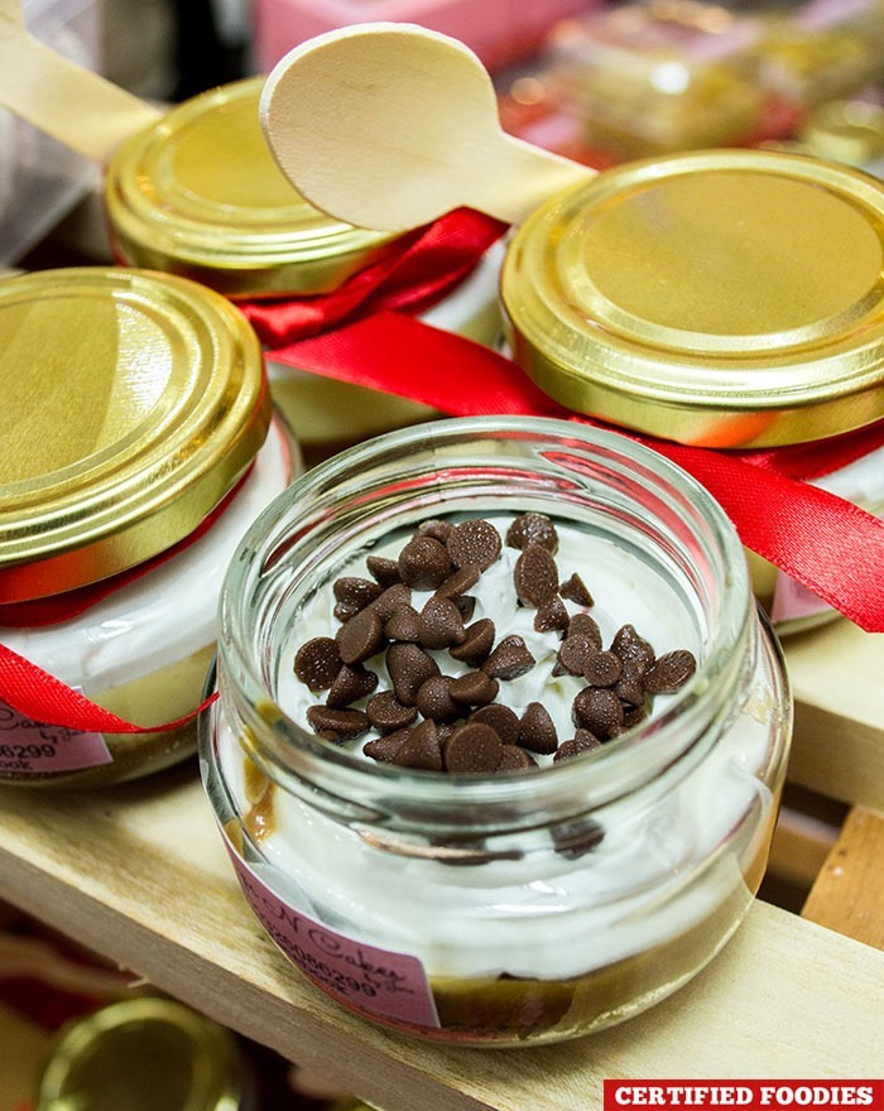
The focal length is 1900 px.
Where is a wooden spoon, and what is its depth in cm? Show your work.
Pixel: (402, 131)
Edges: (265, 86), (584, 182)
Size in the image = √((584 - 265)² + (182 - 86)²) = 333 px
Physical size ≈ 5.7 cm
Depth = focal length · physical size / size in the image = 1900 · 5.7 / 333 = 32.5 cm
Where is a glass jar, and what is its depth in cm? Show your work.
Pixel: (529, 837)
Edges: (489, 1044), (519, 418)
Size in the image = √((519 - 489)² + (1044 - 418)²) = 627 px
Physical size ≈ 8.8 cm
Depth = focal length · physical size / size in the image = 1900 · 8.8 / 627 = 26.7 cm
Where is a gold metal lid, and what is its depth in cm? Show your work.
Pixel: (224, 203)
Edges: (120, 148), (352, 272)
Size in the image = √((352 - 120)² + (272 - 148)²) = 263 px
Physical size ≈ 5.0 cm
Depth = focal length · physical size / size in the image = 1900 · 5.0 / 263 = 36.1 cm
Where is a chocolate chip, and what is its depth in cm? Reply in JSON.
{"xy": [409, 671], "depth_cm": 28.1}
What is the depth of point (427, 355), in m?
0.341
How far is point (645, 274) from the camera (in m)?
0.327
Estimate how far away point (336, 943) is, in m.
0.265
